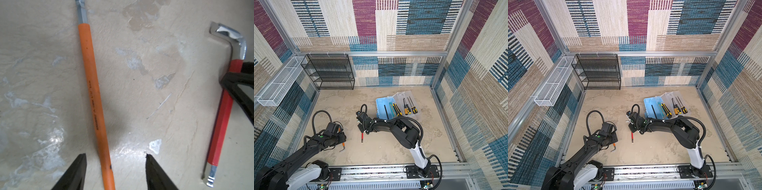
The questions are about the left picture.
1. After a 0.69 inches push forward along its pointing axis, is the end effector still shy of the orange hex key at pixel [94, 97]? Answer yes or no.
yes
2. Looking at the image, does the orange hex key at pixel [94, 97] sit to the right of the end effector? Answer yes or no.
no
